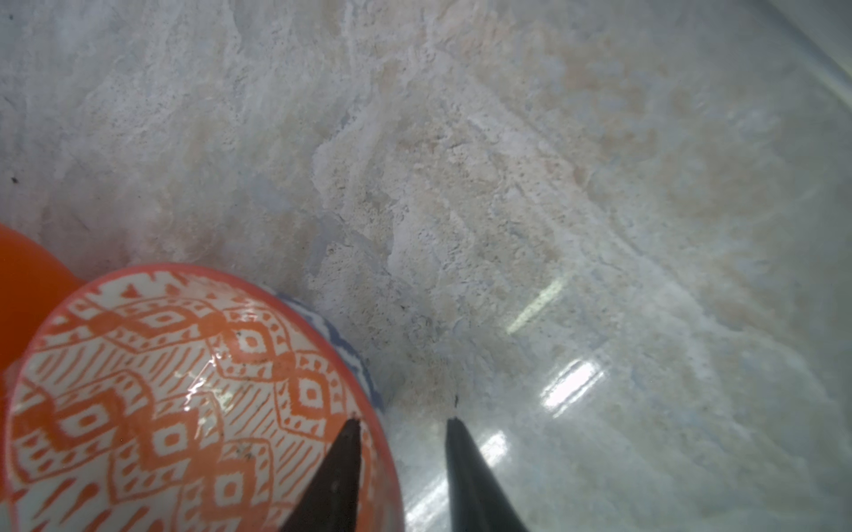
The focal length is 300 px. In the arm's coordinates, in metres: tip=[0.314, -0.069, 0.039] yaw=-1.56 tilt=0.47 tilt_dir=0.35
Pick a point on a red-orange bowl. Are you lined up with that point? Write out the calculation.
Red-orange bowl: pixel (161, 382)
Spot straight below the gripper: (421, 395)
Offset right in the picture ≈ -0.095 m
Offset up in the picture ≈ 0.009 m
Picture right, in the arm's axes = (cos(yaw), sin(yaw)) = (cos(-1.56), sin(-1.56)) = (0.011, -1.000)
Picture up, in the arm's axes = (-sin(yaw), cos(yaw)) = (1.000, 0.011)
Move = offset right × picture right + offset up × picture up = -0.095 × (0.011, -1.000) + 0.009 × (1.000, 0.011) = (0.008, 0.095) m
Goal = tip + move = (0.314, -0.069) + (0.008, 0.095) = (0.322, 0.026) m
Length of the move = √(0.008² + 0.095²) = 0.095 m
Lined up (within 0.02 m)? 0.095 ≥ 0.02, so no
